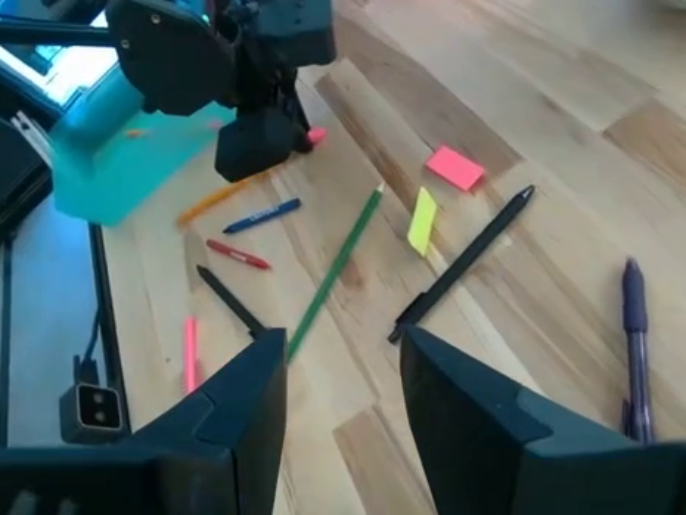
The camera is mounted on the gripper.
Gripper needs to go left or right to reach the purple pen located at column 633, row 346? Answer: Right.
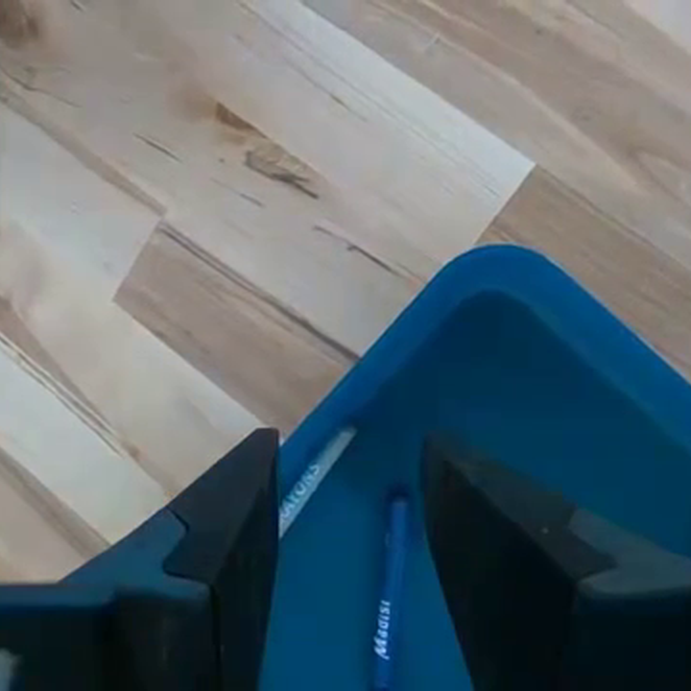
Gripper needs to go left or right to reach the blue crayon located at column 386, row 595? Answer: Right.
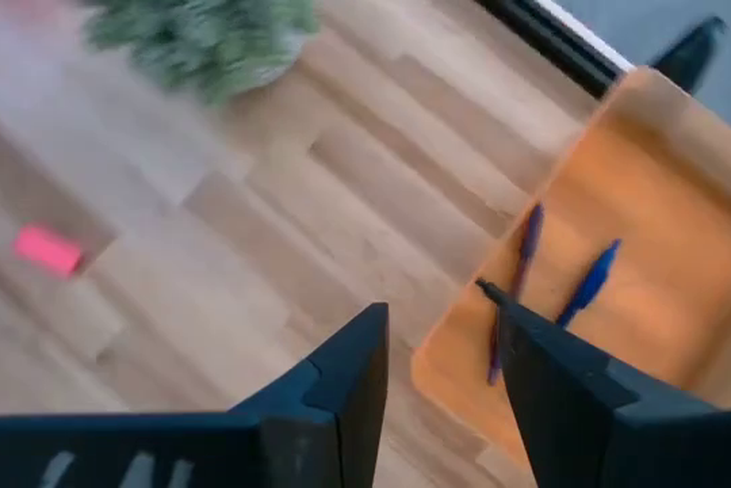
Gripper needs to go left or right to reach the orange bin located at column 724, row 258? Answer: Right.
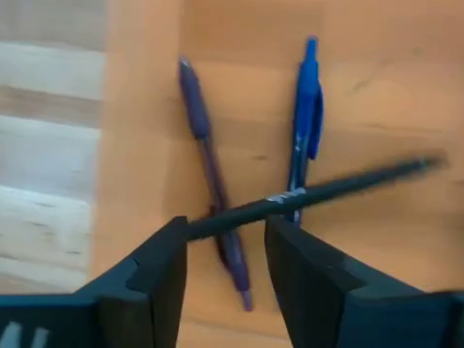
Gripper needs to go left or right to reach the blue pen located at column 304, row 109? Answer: Right.
